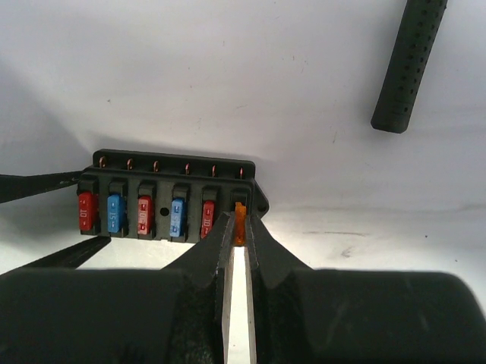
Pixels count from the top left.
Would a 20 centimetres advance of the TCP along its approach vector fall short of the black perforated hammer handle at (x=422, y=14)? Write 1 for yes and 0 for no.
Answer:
0
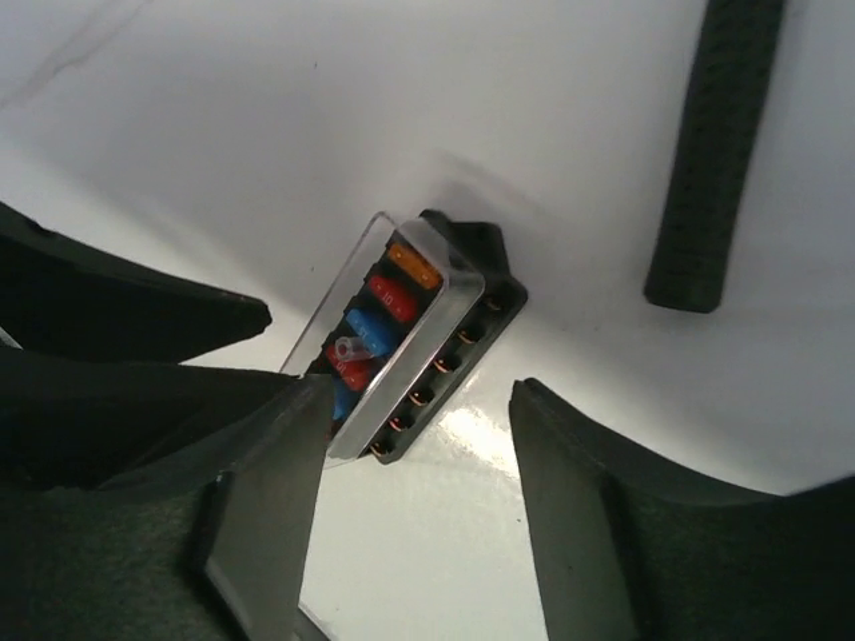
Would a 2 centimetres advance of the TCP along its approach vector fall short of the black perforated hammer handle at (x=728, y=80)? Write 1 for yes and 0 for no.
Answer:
1
